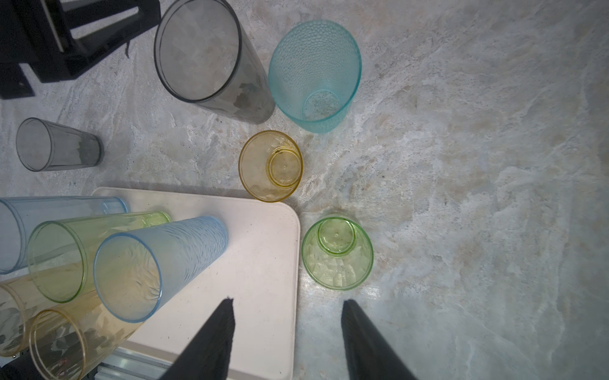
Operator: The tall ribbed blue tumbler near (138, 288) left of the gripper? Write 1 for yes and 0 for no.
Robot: 1
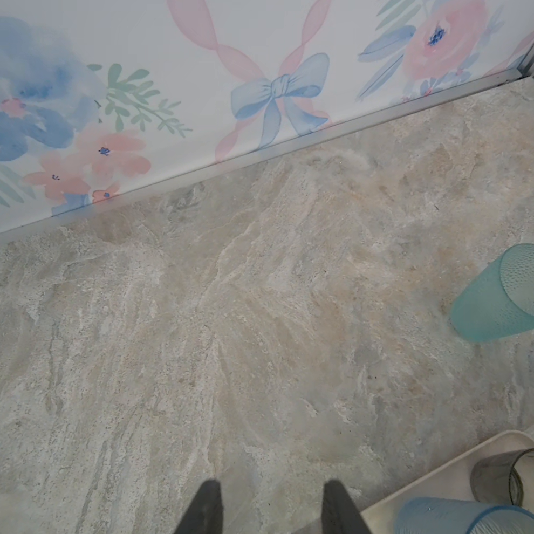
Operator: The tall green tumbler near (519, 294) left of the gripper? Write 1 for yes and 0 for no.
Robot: 0
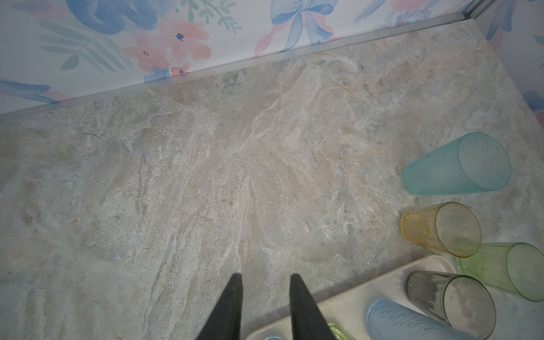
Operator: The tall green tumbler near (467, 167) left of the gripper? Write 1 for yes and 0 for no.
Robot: 0
